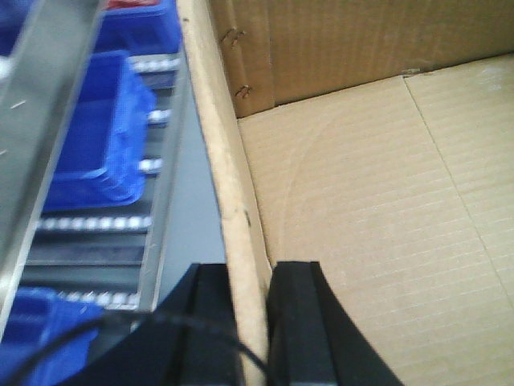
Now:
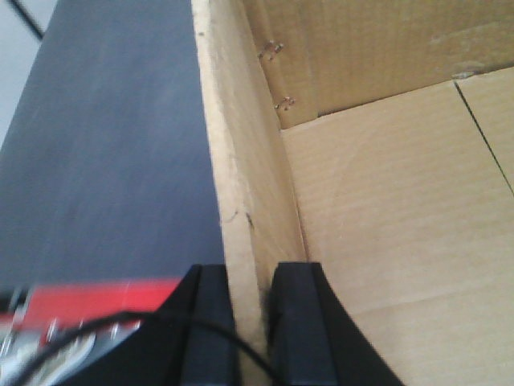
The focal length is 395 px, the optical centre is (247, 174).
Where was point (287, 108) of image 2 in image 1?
[245, 97]
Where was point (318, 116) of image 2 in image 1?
[275, 105]
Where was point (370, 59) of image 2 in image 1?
[330, 52]
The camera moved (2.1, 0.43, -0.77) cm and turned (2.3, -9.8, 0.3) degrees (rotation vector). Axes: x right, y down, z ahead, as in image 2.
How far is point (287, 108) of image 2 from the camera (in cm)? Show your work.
Match in image 1: (245, 97)
Lens distortion: small
Without the rotation = (245, 97) rotated by (-2.3, 9.8, -0.3) degrees = (313, 112)
Parallax in x = 313 - 287 = 26 px
Pixels from centre = 313 - 247 = 66 px
Depth = (focal length × move right - pixels from centre × move ahead) / parallax = (395 × 2.1 - 66 × (-0.77)) / 26 = (829.5 - (-50.82)) / 26 = 880.32 / 26 = 33.9 cm
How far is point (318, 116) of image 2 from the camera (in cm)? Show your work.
Match in image 1: (275, 105)
Lens distortion: small
Without the rotation = (275, 105) rotated by (-2.3, 9.8, -0.3) degrees = (344, 119)
Parallax in x = 344 - 318 = 26 px
Pixels from centre = 344 - 247 = 97 px
Depth = (focal length × move right - pixels from centre × move ahead) / parallax = (395 × 2.1 - 97 × (-0.77)) / 26 = (829.5 - (-74.69)) / 26 = 904.19 / 26 = 34.8 cm
